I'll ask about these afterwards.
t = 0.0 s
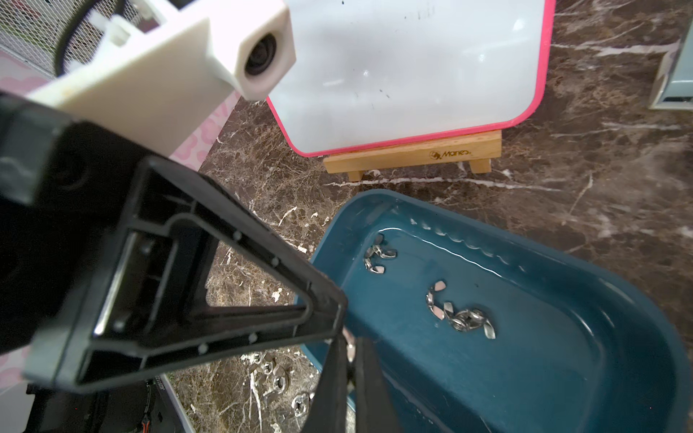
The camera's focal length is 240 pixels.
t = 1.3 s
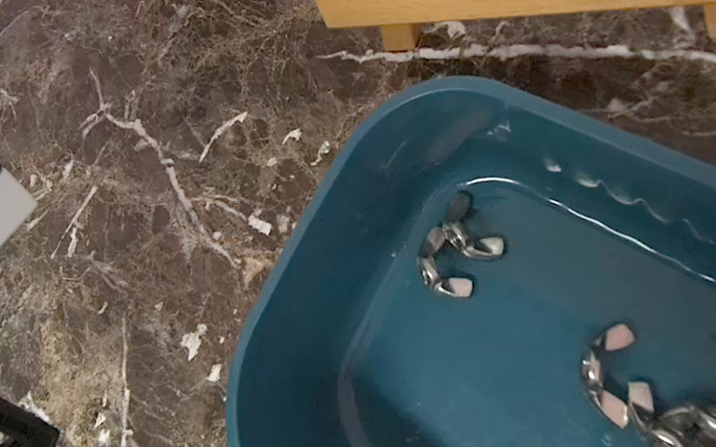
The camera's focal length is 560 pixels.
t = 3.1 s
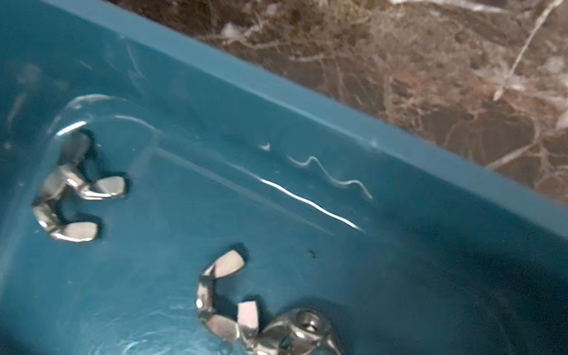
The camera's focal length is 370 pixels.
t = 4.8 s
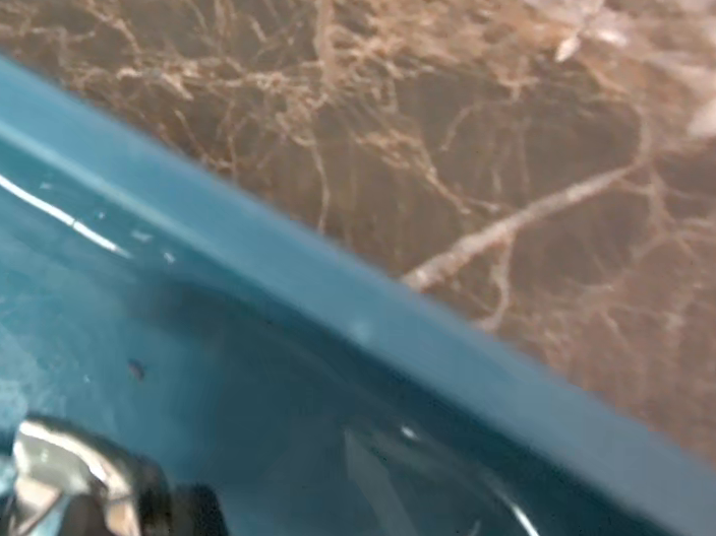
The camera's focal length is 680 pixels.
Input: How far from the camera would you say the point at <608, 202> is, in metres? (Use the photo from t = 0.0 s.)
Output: approximately 0.21 m
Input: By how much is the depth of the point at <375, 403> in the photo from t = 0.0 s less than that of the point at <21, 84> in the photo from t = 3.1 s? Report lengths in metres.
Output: 0.08 m
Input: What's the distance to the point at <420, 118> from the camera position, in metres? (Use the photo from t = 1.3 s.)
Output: approximately 0.22 m
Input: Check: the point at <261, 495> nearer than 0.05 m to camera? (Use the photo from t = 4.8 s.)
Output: no
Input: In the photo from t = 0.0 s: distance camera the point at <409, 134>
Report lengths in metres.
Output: approximately 0.26 m
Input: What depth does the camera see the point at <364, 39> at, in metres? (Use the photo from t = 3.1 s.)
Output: approximately 0.16 m
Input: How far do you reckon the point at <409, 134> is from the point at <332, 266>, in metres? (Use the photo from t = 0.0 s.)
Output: approximately 0.16 m
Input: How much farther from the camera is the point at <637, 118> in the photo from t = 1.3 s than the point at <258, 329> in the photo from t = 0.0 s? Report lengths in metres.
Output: 0.15 m
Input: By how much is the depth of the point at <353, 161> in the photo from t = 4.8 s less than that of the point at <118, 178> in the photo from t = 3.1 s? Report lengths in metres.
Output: 0.03 m
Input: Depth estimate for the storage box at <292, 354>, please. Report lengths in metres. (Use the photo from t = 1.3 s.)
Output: approximately 0.24 m
